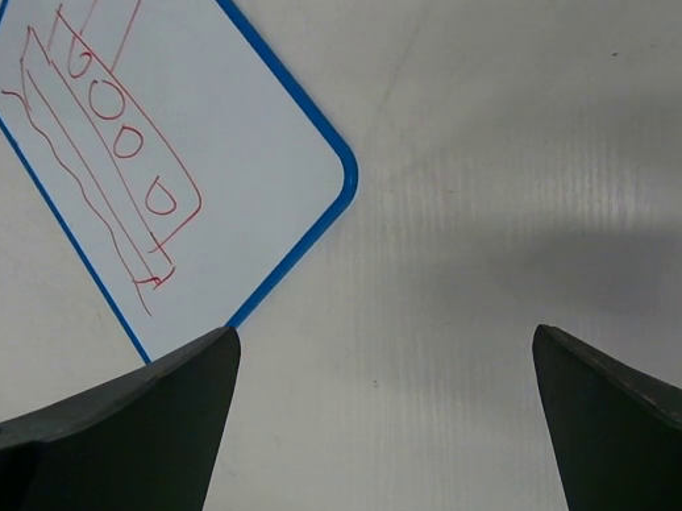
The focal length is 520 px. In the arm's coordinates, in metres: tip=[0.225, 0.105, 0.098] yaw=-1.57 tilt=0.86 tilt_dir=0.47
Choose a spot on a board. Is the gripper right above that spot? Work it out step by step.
Board: pixel (165, 142)
Where the gripper would land: (482, 295)
Error right in the image ≈ -0.199 m
Error up in the image ≈ 0.078 m
Image right, in the arm's axes = (cos(yaw), sin(yaw)) = (cos(-1.57), sin(-1.57)) = (0.001, -1.000)
Image up, in the arm's axes = (-sin(yaw), cos(yaw)) = (1.000, 0.001)
Move = error right × image right + error up × image up = -0.199 × (0.001, -1.000) + 0.078 × (1.000, 0.001) = (0.078, 0.199) m
Target = tip + move = (0.225, 0.105) + (0.078, 0.199) = (0.303, 0.304) m
Distance to move = √(0.078² + 0.199²) = 0.214 m
Lined up (within 0.02 m)? 0.214 ≥ 0.02, so no
